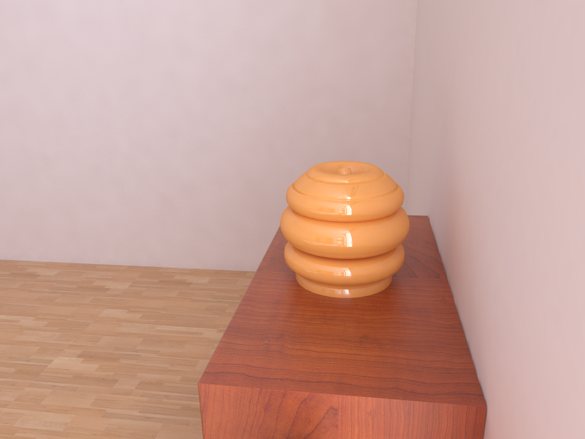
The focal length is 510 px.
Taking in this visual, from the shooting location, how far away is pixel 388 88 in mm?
2199

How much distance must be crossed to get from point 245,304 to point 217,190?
156 cm

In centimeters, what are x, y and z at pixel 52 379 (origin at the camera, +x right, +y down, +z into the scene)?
(-84, 56, 177)

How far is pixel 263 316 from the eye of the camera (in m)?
0.93

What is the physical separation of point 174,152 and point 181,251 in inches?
20.3

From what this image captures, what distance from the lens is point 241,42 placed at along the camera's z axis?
2229 millimetres

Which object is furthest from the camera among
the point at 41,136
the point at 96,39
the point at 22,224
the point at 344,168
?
the point at 22,224

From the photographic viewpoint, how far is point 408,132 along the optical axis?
88.4 inches

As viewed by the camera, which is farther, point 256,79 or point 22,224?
point 22,224

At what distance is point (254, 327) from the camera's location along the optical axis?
893mm

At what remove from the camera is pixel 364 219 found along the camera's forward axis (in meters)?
0.93

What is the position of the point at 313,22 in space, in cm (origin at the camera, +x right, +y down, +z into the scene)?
(9, -84, 215)

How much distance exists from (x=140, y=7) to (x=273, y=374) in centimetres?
199

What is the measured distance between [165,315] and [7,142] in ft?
4.15

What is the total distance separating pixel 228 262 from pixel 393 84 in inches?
46.3

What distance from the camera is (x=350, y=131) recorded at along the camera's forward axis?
2.28 metres

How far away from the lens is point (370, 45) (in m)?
2.15

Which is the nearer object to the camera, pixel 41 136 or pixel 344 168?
pixel 344 168

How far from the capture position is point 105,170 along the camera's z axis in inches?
99.6

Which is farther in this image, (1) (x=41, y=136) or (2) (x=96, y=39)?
(1) (x=41, y=136)

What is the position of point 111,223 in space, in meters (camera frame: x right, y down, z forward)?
(-0.94, 0.02, 2.62)

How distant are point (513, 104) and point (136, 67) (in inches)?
81.5

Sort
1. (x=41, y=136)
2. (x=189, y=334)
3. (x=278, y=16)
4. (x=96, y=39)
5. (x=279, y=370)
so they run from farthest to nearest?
(x=41, y=136), (x=96, y=39), (x=278, y=16), (x=189, y=334), (x=279, y=370)
